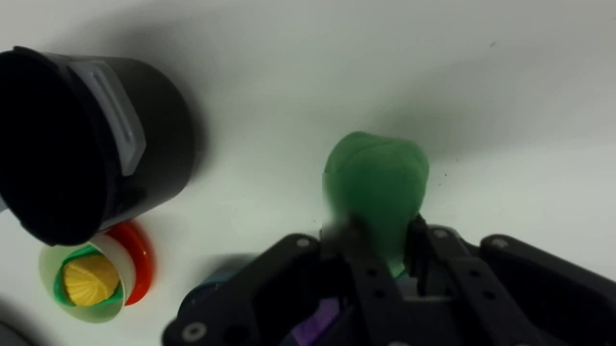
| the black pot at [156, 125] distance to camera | 21 centimetres |
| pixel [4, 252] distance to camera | 38 centimetres |
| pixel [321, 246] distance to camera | 13 centimetres |
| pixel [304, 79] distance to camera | 24 centimetres |
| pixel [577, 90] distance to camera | 19 centimetres |
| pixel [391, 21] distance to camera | 21 centimetres |
